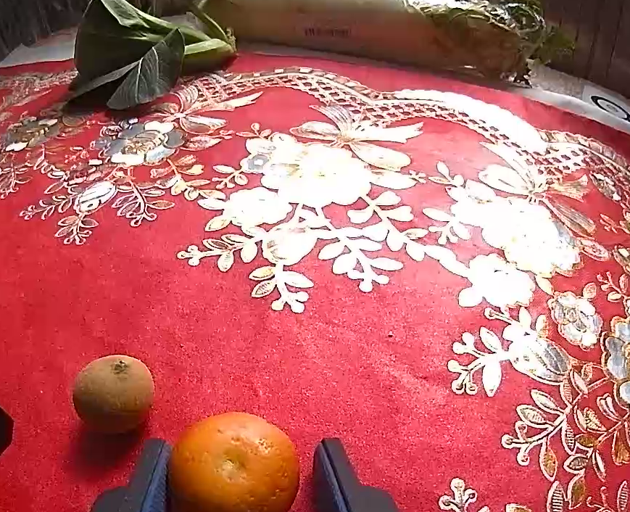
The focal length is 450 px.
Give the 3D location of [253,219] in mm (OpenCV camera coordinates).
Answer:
(-27, -17, 199)

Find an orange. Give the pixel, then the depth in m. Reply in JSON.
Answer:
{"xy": [235, 474], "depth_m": 0.093}

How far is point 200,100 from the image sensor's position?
29.2cm

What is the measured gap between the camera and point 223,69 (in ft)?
1.100

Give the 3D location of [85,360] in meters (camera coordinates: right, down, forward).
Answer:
(-0.083, 0.036, 0.144)

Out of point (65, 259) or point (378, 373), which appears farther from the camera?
point (65, 259)

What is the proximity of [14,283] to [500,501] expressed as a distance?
0.701 ft

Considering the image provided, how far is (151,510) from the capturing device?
0.258ft

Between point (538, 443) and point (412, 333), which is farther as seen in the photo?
point (412, 333)

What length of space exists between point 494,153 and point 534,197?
0.042 metres

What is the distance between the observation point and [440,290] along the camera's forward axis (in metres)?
0.172

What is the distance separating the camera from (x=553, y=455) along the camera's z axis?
0.123 metres

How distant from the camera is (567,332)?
15.9 cm

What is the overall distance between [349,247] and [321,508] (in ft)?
0.359

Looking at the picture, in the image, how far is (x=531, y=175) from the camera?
0.236 meters

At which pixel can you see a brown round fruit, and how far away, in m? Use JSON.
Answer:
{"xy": [114, 392], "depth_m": 0.114}

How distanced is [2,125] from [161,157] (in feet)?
0.624

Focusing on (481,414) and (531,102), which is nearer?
(481,414)

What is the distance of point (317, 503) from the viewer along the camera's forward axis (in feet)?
0.349
